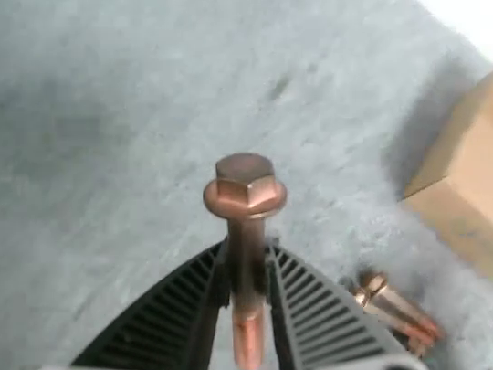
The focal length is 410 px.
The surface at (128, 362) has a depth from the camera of 8.3 cm.
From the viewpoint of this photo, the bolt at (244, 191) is 10.1 cm away.
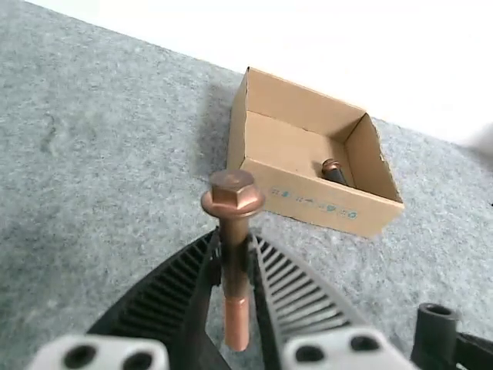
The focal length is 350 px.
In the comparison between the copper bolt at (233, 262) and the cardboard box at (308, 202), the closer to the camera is the copper bolt.
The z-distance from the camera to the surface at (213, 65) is 44.4 cm.
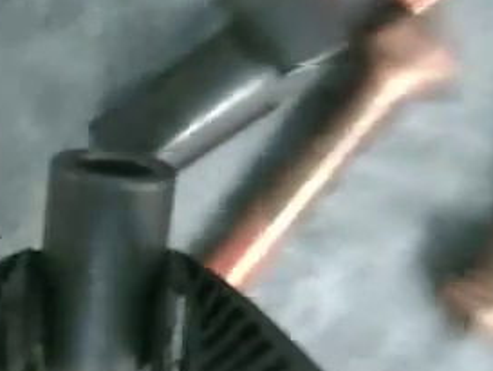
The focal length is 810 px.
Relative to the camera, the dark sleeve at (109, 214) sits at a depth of 11.5 cm.
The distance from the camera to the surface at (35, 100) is 16.1 cm.
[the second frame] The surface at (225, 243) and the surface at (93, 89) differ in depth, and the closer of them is the surface at (225, 243).
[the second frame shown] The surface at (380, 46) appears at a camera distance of 43.9 cm.
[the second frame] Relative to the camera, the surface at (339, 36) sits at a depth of 42.8 cm.
